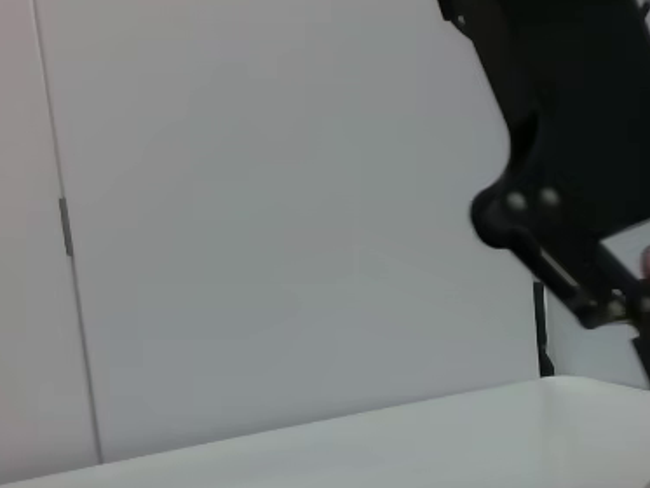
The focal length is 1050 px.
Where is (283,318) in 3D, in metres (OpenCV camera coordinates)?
(-0.035, 0.061, 0.874)

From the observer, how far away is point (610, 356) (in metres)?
0.92

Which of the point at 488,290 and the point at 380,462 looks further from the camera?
the point at 488,290

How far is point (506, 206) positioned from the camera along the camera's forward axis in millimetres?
311

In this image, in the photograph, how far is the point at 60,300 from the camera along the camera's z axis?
0.81 metres

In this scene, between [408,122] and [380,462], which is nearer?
[380,462]

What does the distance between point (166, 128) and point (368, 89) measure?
0.17 metres

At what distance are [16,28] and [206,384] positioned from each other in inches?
11.92

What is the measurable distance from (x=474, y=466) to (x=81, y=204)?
13.94 inches

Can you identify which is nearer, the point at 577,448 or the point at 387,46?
the point at 577,448

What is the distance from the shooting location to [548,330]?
972 millimetres

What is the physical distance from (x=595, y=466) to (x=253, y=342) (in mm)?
309

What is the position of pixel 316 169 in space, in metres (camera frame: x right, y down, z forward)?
(-0.007, -0.061, 0.877)

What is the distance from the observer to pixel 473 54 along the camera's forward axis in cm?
92.2

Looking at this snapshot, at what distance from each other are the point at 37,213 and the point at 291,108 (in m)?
0.22

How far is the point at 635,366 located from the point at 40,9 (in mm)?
554

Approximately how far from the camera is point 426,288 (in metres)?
0.92

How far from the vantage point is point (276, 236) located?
86.8cm

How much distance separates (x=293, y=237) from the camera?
2.864 feet

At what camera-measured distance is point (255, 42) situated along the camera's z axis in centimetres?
85.3

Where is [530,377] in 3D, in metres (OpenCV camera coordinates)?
(0.190, 0.123, 0.962)
